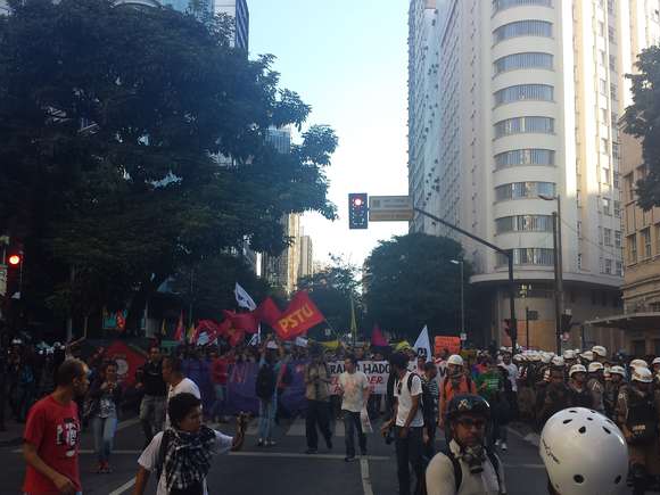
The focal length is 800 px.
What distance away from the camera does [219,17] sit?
84.8 ft

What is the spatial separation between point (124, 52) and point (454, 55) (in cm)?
6095

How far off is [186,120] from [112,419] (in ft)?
45.2

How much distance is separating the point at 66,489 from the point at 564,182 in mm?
59347

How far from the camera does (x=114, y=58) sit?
22.5m

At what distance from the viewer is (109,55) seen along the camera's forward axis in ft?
73.5

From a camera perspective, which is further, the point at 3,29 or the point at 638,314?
the point at 638,314

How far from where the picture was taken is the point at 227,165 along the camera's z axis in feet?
80.4

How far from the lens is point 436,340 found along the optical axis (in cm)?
3160

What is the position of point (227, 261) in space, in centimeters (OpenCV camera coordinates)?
(-672, 89, 5195)

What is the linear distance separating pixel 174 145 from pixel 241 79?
9.15 feet

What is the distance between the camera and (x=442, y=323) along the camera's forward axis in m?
63.7

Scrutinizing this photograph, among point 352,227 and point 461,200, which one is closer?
point 352,227

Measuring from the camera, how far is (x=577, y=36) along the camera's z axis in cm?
6321

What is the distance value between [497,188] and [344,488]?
53.9 meters

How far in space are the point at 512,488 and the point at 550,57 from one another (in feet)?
183

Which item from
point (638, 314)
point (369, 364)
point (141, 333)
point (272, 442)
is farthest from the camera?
point (141, 333)

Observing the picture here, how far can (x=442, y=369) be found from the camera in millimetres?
17937

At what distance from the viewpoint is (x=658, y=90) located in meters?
30.7

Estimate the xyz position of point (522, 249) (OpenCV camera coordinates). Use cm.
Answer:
(1422, 17, 5925)

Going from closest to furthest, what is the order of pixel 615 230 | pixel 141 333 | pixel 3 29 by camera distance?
pixel 3 29
pixel 141 333
pixel 615 230

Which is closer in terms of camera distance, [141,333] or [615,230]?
[141,333]

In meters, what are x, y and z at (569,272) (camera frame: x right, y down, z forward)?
(17.91, 1.87, 60.18)
